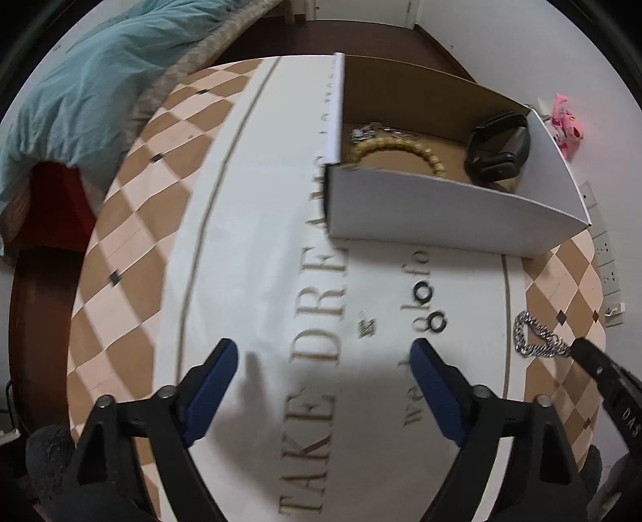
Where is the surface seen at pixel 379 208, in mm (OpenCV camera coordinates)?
(28, -32, 117)

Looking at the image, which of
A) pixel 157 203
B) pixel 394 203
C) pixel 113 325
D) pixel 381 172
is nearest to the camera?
pixel 381 172

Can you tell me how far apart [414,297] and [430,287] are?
0.52 inches

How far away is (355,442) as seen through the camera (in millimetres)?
121

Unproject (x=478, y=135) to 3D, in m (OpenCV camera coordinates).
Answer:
(0.137, -0.120, 0.159)

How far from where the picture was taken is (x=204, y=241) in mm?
159

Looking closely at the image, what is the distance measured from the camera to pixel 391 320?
0.470 ft

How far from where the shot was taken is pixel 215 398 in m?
0.081

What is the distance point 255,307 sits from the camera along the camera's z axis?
146 mm

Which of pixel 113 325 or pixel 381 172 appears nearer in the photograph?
pixel 381 172

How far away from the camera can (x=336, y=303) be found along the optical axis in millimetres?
146

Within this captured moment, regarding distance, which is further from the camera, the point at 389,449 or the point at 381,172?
the point at 389,449

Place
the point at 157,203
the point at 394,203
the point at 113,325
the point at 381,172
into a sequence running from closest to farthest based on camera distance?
the point at 381,172, the point at 394,203, the point at 113,325, the point at 157,203

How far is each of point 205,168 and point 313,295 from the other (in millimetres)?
141

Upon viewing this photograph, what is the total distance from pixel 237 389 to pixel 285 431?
3.8 cm

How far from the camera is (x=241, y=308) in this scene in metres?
0.145

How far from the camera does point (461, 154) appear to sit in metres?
0.182

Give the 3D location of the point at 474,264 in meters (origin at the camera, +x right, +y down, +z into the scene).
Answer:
(0.110, -0.006, 0.154)

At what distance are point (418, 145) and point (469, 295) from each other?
0.413ft

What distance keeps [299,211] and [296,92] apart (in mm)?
156

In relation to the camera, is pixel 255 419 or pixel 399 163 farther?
pixel 399 163

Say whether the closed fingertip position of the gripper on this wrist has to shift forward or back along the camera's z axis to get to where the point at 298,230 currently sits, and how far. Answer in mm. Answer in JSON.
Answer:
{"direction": "forward", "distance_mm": 30}

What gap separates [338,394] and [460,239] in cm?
12.3

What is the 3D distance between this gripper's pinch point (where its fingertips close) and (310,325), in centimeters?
1.4

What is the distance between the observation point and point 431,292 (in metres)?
0.147

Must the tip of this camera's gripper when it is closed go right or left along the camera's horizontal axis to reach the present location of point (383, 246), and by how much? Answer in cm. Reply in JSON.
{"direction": "right", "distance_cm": 4.0}

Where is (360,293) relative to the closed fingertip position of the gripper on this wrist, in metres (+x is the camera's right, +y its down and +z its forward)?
(0.023, -0.022, 0.018)
